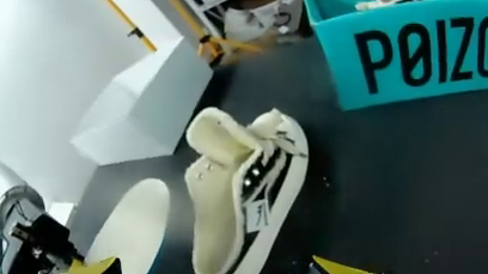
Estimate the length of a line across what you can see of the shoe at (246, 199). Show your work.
True size: about 13.2 cm
Opposite edges: (191, 198), (294, 200)
Apparent size = sqrt((294 - 191)^2 + (200 - 198)^2) = 103 px
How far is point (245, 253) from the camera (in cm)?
27.7
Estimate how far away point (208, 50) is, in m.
2.18
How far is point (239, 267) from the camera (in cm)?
27.5
